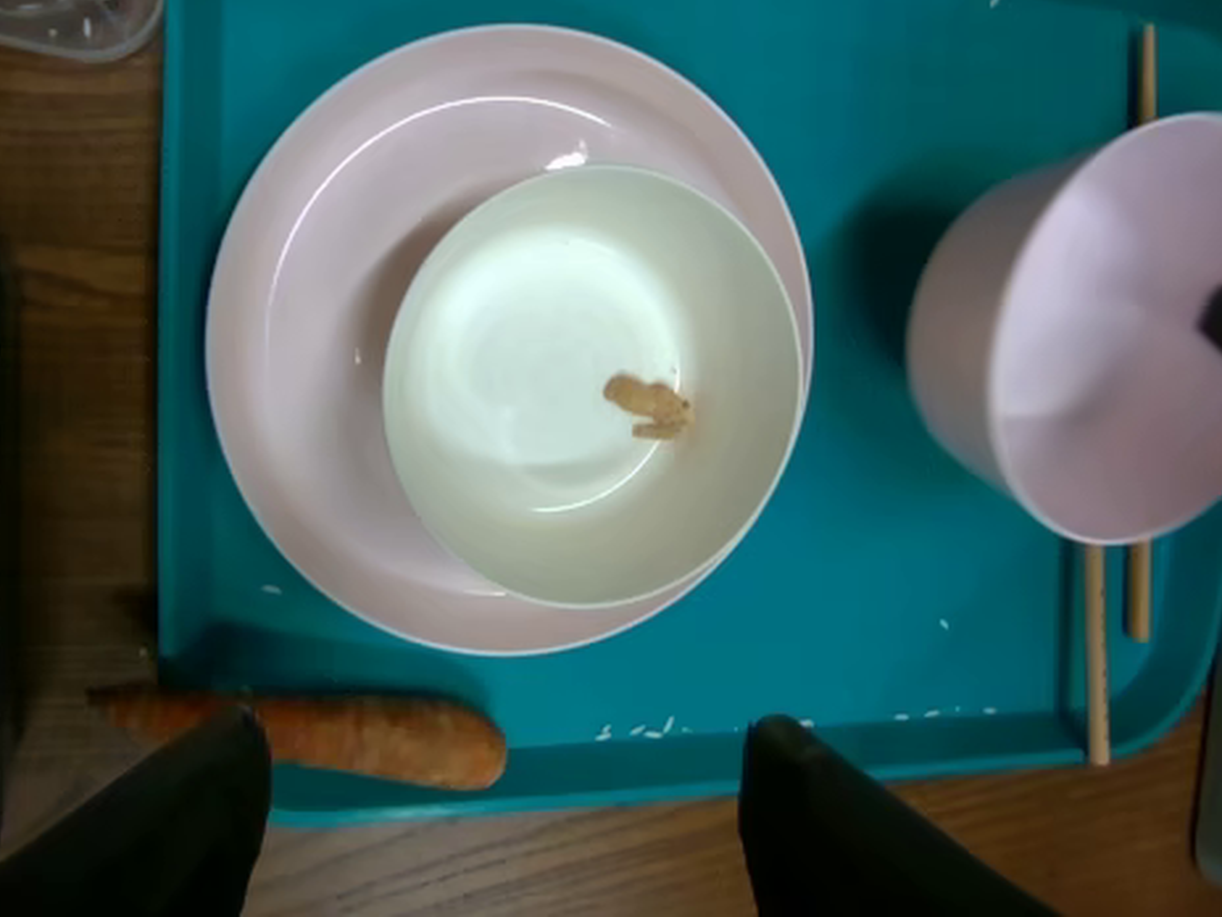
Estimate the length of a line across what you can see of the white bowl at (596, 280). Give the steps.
True size ≈ 12.4 cm
Opposite edges: (593, 167), (593, 604)
Apparent size = 604 - 167 = 437 px
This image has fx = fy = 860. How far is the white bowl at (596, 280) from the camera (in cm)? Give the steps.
Depth = focal length · true size / apparent size = 860 · 12.4 / 437 = 24.4 cm
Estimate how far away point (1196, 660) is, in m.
0.355
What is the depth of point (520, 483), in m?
0.274
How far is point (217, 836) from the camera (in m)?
0.080
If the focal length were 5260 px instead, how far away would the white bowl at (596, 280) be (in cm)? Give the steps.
Depth = focal length · true size / apparent size = 5260 · 12.4 / 437 = 149.3 cm
